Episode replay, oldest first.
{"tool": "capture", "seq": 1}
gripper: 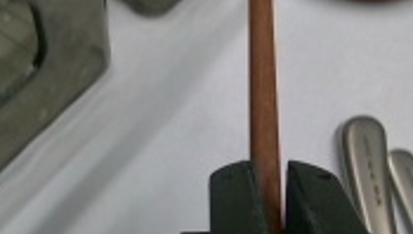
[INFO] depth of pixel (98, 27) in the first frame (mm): 181
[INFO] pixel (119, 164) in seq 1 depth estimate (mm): 182
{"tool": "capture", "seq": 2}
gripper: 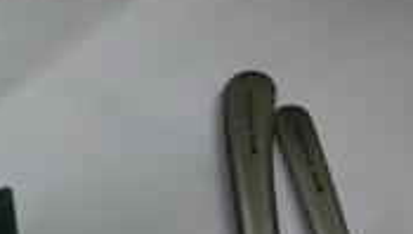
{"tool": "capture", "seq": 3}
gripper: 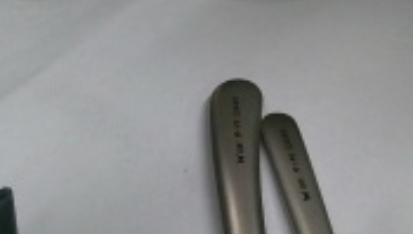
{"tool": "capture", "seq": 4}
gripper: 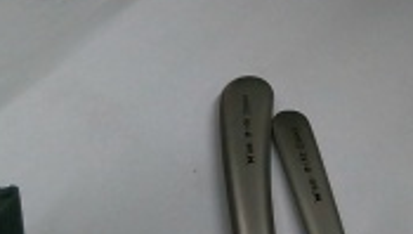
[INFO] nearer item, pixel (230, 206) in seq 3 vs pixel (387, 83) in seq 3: pixel (230, 206) in seq 3
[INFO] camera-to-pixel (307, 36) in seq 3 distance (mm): 213
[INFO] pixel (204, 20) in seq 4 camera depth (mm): 209
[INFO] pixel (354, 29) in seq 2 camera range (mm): 213
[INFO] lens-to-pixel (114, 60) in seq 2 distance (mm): 189
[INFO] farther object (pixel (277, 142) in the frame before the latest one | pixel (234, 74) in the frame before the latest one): pixel (234, 74) in the frame before the latest one
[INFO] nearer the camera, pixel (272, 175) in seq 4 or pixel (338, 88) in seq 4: pixel (272, 175) in seq 4
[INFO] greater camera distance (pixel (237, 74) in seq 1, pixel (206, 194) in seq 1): pixel (237, 74) in seq 1
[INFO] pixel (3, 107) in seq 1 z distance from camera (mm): 158
